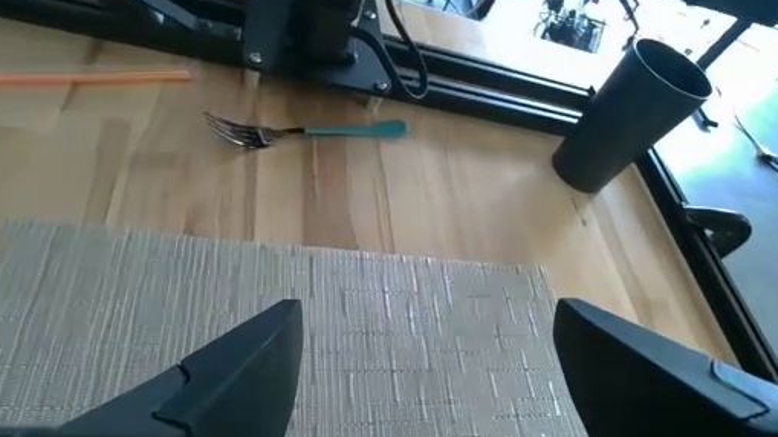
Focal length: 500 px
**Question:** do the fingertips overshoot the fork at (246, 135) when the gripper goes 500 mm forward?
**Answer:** yep

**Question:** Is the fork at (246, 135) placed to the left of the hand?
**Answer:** yep

